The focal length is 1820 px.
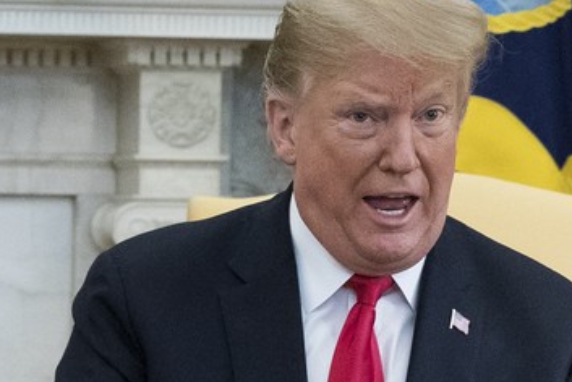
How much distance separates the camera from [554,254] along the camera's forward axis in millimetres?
2640

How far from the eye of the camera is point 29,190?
3936 mm

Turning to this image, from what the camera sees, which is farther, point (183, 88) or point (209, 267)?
point (183, 88)

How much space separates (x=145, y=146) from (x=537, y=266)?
1723mm

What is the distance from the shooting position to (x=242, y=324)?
206 centimetres

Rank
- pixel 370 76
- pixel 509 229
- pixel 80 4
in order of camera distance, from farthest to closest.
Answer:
pixel 80 4
pixel 509 229
pixel 370 76

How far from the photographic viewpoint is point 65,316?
3976mm

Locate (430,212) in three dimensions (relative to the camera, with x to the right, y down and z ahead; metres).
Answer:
(0.16, 0.02, 2.01)

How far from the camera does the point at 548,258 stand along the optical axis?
8.65 feet

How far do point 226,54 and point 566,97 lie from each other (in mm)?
724

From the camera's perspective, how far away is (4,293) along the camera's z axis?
3.97m

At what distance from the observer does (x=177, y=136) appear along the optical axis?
382cm

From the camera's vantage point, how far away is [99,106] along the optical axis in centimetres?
394

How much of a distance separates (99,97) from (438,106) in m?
2.04

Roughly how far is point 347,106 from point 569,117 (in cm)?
168

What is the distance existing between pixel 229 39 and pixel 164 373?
1795mm

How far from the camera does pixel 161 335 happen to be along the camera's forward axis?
6.75 feet

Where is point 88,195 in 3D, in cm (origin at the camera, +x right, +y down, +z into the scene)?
(-42, 1, 394)

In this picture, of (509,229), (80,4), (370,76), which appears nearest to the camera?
(370,76)

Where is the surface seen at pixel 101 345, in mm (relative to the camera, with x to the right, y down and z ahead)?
(-209, 175, 2061)

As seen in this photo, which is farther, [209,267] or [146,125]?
[146,125]

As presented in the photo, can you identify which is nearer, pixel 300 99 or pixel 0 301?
pixel 300 99

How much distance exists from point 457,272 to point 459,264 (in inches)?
0.6
